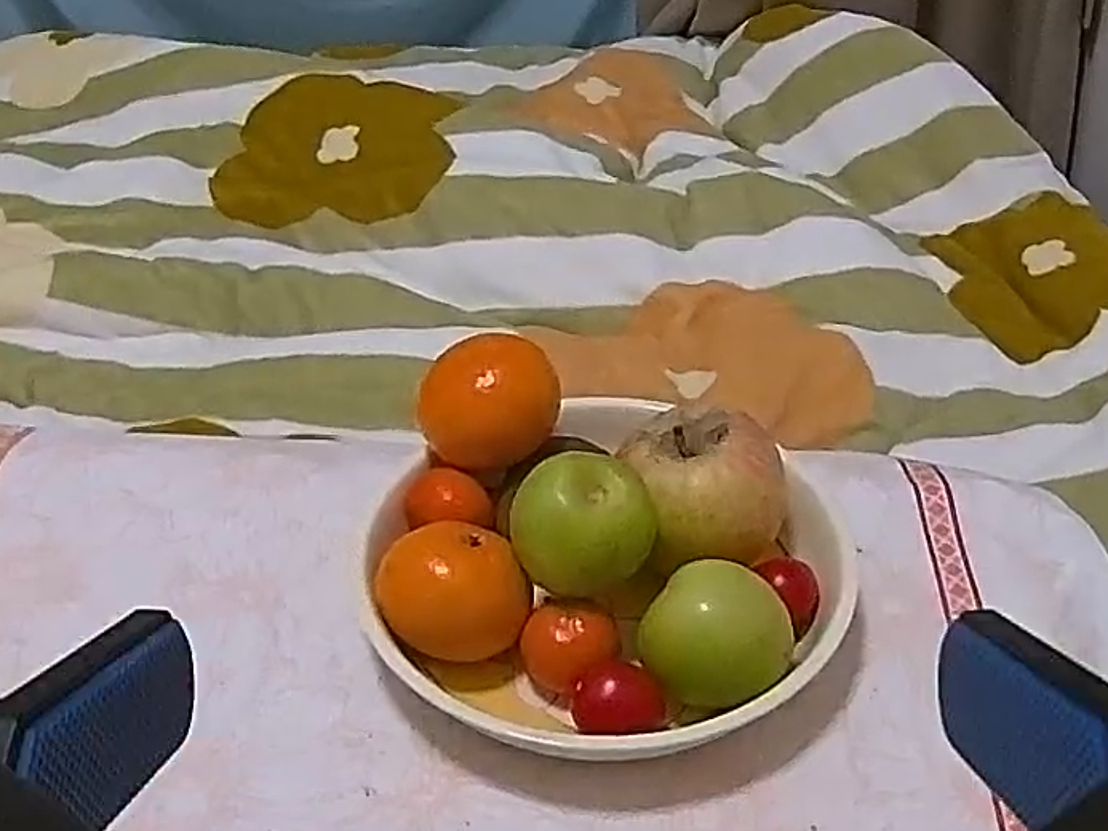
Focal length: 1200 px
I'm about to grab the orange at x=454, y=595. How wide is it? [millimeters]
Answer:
54 mm.
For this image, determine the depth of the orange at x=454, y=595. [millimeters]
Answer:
435 mm.
